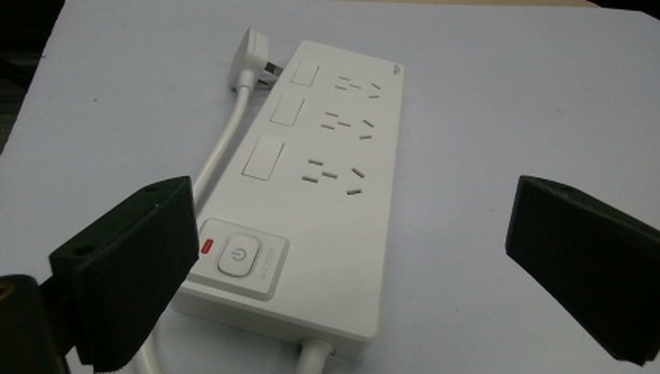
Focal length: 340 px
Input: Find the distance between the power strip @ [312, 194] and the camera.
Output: 6.6 in
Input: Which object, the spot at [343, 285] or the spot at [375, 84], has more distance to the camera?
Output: the spot at [375, 84]
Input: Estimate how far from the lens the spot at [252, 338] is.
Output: 5.7 in
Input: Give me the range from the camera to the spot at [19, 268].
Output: 5.8 in
